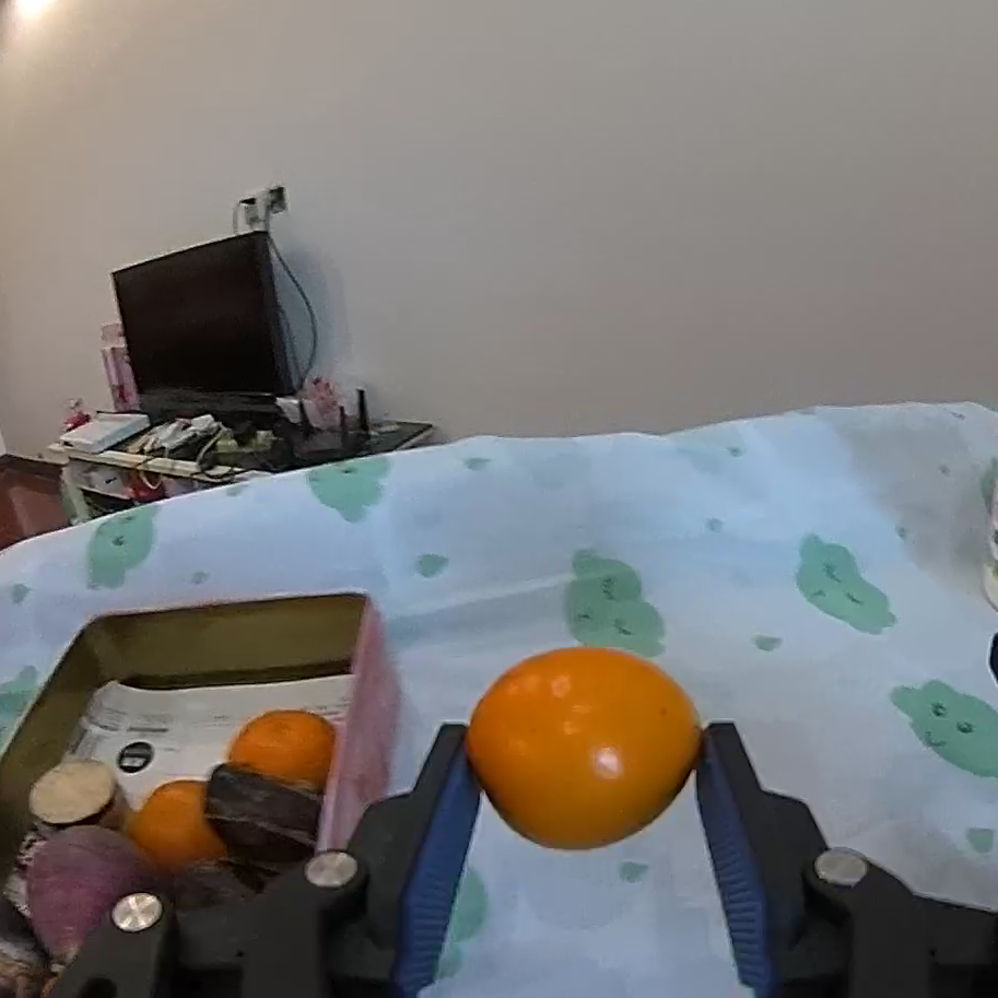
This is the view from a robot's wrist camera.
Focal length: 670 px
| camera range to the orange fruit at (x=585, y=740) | 4 in. |
